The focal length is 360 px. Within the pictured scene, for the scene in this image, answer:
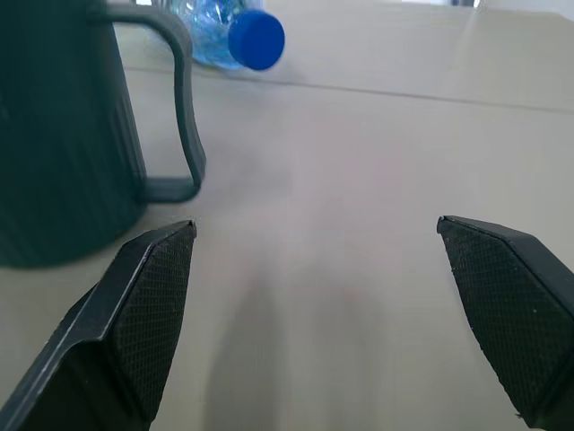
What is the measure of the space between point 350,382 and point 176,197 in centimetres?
9.8

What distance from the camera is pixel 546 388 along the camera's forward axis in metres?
0.061

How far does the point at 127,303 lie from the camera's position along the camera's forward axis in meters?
0.061

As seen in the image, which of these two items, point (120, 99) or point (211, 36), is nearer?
point (120, 99)

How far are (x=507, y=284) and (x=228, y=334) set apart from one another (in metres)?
0.087

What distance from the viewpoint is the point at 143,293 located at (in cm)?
6.6

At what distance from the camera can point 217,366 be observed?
11.4 cm

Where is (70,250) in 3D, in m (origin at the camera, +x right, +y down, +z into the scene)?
(-0.083, 0.014, 0.138)

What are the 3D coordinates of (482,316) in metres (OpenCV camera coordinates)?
(0.045, 0.023, 0.079)

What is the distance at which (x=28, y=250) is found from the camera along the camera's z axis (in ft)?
0.430

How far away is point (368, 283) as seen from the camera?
139 mm

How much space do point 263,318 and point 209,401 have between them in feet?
0.107

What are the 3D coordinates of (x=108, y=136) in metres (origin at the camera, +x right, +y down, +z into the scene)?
(-0.064, -0.029, 0.129)

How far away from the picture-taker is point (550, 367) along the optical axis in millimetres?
60

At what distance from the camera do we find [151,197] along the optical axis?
15.2 centimetres

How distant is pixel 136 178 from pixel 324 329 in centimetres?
9.7

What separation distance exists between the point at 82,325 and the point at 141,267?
1.4cm

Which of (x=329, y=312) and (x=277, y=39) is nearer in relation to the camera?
(x=329, y=312)

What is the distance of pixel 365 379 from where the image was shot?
11.3cm

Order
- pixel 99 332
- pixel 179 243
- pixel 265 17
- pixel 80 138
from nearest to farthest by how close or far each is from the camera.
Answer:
pixel 99 332, pixel 179 243, pixel 80 138, pixel 265 17

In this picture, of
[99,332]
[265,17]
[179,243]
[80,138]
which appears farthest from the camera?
[265,17]

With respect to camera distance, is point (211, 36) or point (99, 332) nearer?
point (99, 332)
